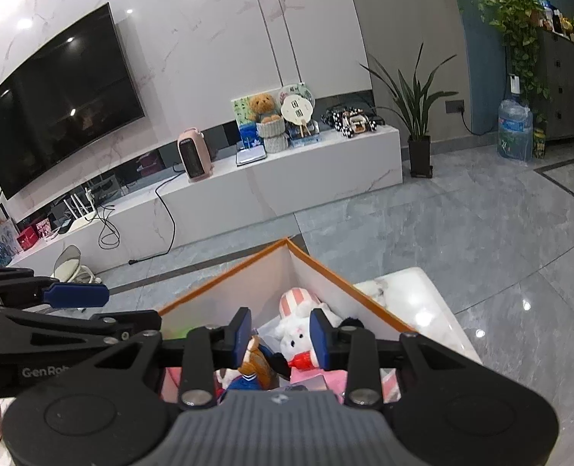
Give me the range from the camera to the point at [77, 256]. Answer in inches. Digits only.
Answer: 50.0
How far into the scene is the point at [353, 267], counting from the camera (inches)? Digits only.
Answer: 41.0
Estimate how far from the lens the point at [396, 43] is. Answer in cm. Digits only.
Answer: 130.2
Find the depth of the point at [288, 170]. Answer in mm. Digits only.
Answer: 1351
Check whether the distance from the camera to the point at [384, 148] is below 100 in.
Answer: yes
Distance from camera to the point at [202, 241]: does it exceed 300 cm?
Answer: no
